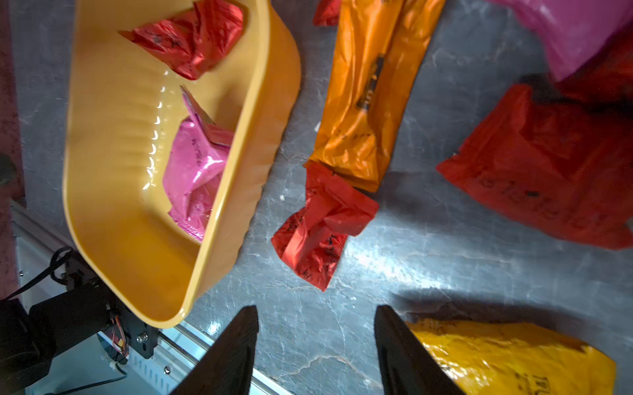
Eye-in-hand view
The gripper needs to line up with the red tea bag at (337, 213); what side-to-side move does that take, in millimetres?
Right by 14 millimetres
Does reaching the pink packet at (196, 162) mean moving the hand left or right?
Left
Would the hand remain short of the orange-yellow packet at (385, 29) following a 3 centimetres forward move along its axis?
Yes
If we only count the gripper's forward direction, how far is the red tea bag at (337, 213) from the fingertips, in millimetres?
53 millimetres
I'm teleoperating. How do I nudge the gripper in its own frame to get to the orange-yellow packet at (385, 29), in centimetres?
Right by 3.7 centimetres / up by 10.8 centimetres / forward by 7.6 centimetres
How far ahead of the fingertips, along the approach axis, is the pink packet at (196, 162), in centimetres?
8.7 centimetres
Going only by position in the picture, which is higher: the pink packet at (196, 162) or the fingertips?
The pink packet at (196, 162)
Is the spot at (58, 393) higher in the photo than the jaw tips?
No
